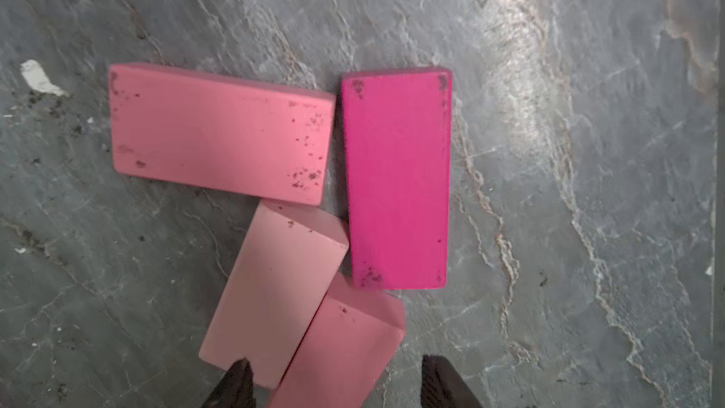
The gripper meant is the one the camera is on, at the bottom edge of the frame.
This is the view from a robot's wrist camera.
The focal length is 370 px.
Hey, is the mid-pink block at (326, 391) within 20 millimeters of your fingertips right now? no
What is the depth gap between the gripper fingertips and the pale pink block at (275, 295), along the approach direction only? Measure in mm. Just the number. 28
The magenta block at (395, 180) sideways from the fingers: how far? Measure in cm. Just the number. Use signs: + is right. 1.6
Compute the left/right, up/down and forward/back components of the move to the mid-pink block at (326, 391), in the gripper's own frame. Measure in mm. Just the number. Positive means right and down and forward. (-4, 34, 22)
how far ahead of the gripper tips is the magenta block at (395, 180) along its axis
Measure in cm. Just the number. 2.8
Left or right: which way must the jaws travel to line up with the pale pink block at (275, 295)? left
